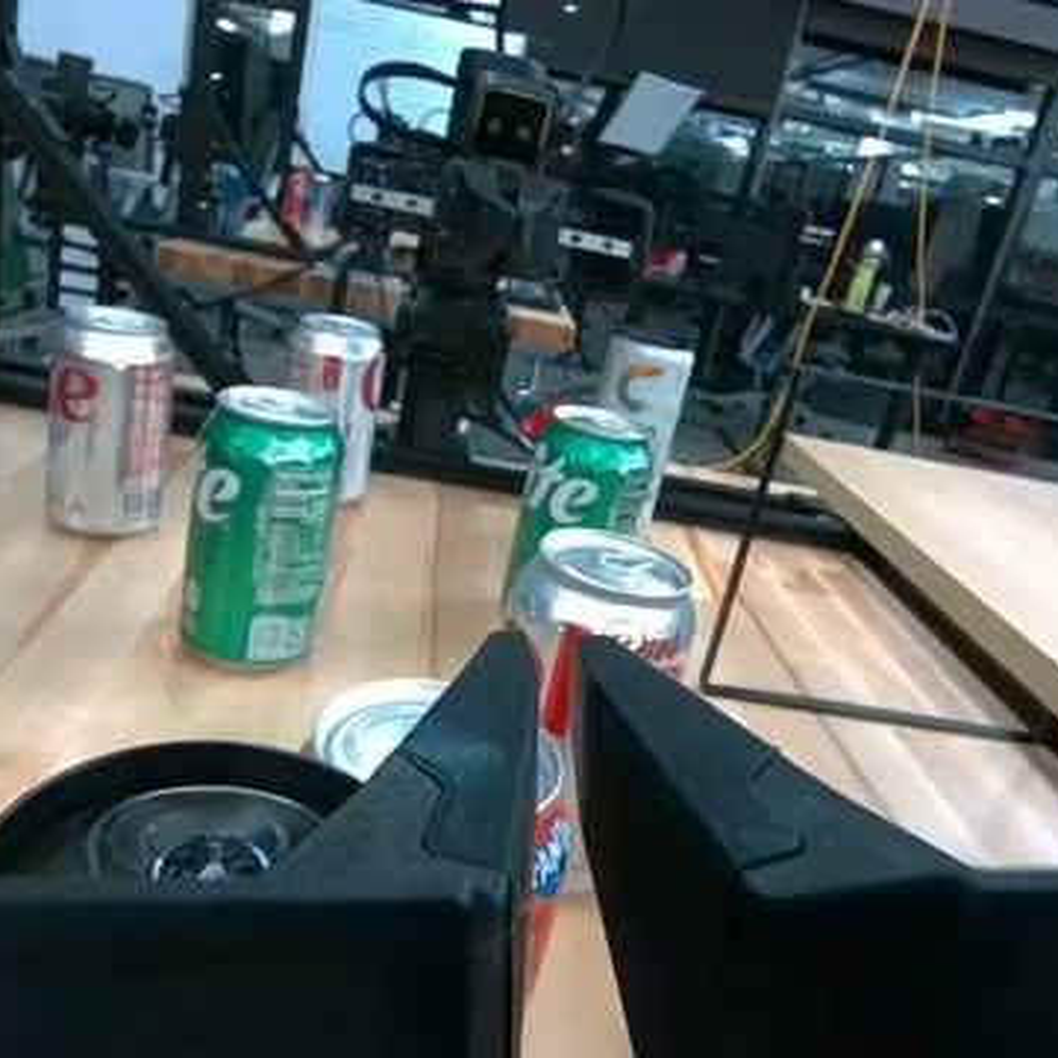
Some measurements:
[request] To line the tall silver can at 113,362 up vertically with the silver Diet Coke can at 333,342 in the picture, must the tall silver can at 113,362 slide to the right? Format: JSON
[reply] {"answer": "yes"}
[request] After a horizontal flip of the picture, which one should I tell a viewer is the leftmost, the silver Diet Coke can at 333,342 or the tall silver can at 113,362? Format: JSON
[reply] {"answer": "the silver Diet Coke can"}
